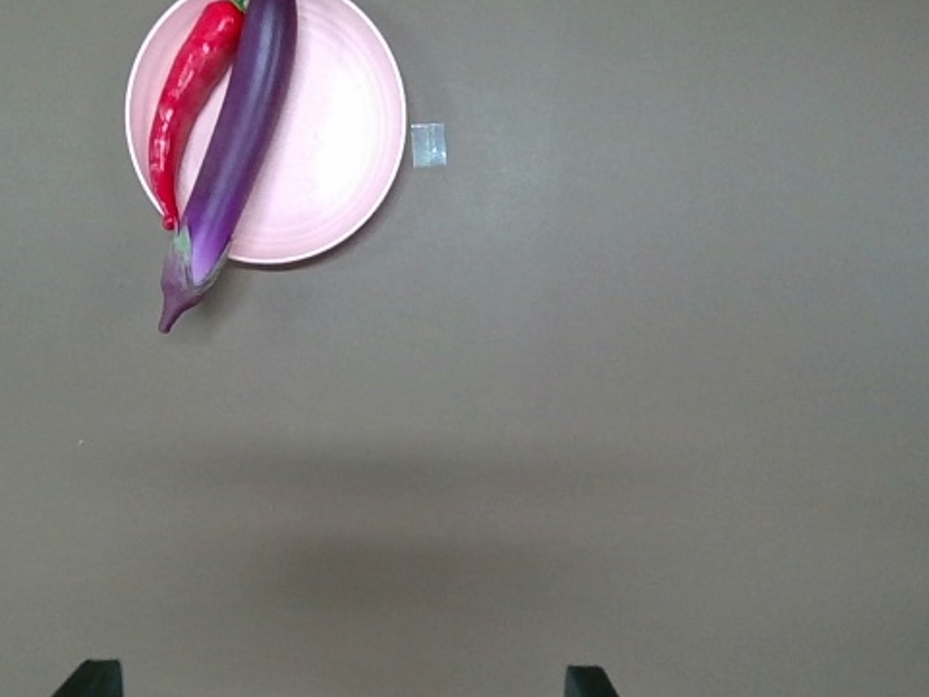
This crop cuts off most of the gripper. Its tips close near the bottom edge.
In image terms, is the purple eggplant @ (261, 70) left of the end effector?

yes

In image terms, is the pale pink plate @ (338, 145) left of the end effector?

yes

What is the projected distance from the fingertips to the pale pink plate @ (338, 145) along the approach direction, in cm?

approx. 40 centimeters

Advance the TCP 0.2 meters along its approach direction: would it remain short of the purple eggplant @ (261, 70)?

yes

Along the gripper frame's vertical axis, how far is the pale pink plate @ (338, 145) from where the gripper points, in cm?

up: 21 centimeters

